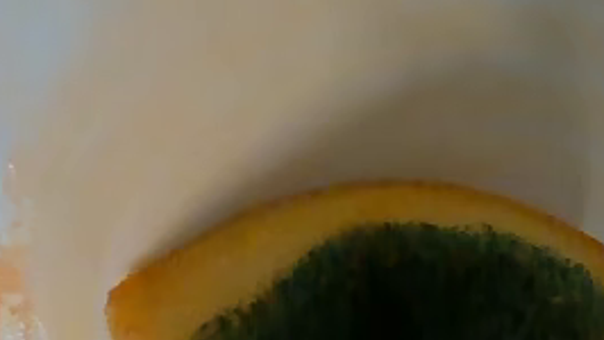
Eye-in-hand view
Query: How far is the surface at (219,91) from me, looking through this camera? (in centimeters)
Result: 8.3 centimeters.
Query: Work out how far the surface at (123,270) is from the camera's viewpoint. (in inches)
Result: 3.5 inches.
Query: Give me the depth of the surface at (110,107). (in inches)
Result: 3.3 inches.
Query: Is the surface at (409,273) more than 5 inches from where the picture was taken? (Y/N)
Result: N.
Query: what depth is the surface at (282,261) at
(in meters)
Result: 0.084 meters.
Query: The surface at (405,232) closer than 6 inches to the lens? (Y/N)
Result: Y.
